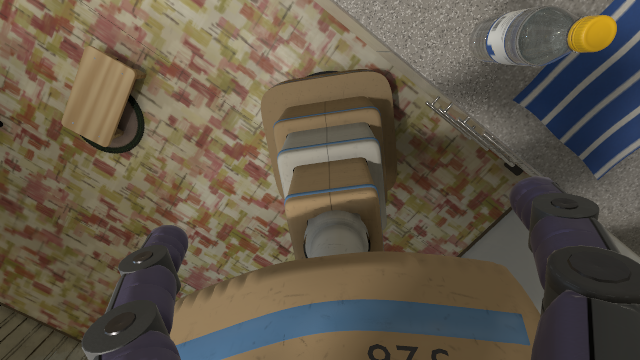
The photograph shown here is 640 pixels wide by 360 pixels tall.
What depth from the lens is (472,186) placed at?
1564mm

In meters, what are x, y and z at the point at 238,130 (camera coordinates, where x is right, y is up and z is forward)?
(-0.370, 0.225, 1.484)

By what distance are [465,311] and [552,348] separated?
0.947 ft

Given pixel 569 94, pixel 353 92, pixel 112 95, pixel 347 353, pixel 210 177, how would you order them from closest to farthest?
pixel 347 353, pixel 569 94, pixel 353 92, pixel 112 95, pixel 210 177

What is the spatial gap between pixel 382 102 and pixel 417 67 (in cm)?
73.3

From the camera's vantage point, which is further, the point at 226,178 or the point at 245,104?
the point at 226,178

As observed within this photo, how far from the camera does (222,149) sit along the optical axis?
151.9 cm

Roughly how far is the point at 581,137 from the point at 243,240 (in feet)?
4.843

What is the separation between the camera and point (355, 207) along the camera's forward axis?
0.615m

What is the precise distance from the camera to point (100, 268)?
5.858 ft

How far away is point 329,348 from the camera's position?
279 mm

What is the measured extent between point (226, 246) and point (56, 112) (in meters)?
0.983

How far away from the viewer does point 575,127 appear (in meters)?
0.542

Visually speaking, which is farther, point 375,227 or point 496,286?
point 375,227

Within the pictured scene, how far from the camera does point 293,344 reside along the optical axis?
0.291 metres

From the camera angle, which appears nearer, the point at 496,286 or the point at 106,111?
the point at 496,286

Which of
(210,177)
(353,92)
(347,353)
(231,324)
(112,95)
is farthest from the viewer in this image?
(210,177)

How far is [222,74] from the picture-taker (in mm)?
1394

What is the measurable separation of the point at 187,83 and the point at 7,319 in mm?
1769

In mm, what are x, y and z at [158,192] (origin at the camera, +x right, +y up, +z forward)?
(-794, -61, 1608)

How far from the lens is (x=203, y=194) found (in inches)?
63.27

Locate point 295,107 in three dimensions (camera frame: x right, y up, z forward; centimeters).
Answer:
(-9.0, 26.7, 120.4)

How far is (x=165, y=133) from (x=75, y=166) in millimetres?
491
